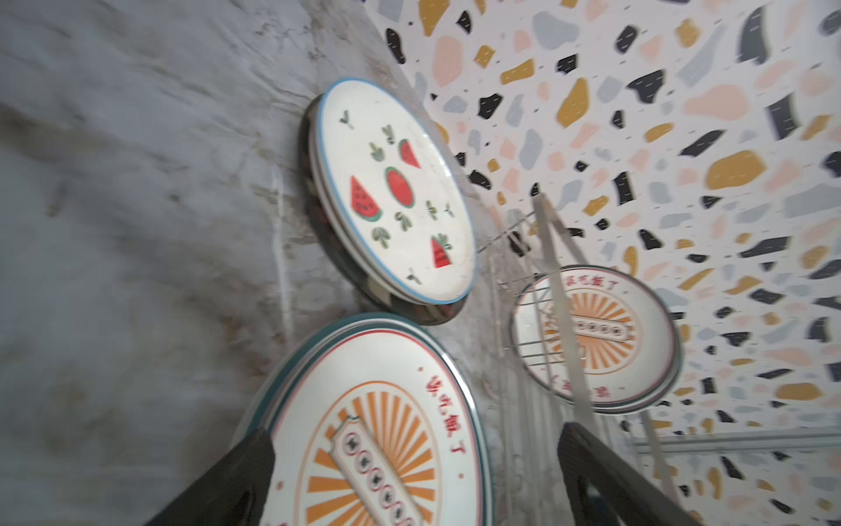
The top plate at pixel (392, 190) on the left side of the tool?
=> yes
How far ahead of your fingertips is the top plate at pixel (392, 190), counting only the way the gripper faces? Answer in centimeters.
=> 21.3 cm
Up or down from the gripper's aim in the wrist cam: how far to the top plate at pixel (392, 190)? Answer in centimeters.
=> up: 3.3 cm
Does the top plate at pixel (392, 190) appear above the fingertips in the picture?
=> yes
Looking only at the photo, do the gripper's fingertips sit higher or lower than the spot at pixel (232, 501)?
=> higher
